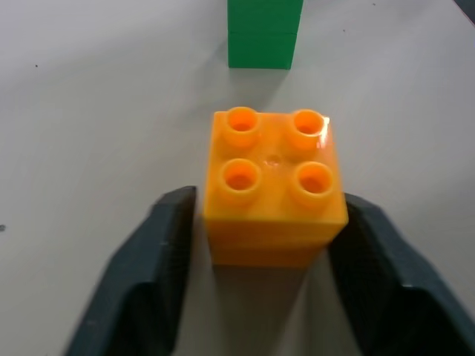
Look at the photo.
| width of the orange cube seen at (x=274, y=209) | 3.5 centimetres |
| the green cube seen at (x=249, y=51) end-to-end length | 3.1 centimetres |
